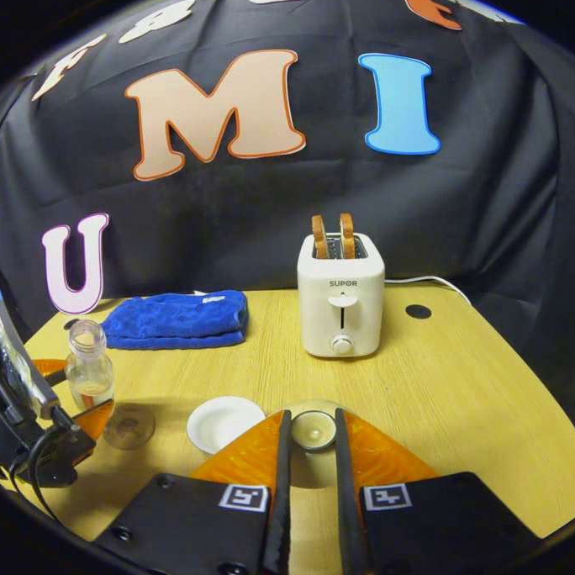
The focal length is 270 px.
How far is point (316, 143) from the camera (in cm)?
47.7
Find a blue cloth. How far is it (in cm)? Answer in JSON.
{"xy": [166, 319], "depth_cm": 50.7}
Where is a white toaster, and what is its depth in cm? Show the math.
Pixel: (341, 284)
Edges: (299, 296), (382, 294)
Apparent size = √((382 - 299)² + (296 - 294)²) = 83 px
Real size ≈ 11.4 cm
Distance from the camera = focal length · real size / apparent size = 270 · 11.4 / 83 = 37.1 cm
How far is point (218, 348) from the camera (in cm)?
46.4
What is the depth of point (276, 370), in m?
0.41
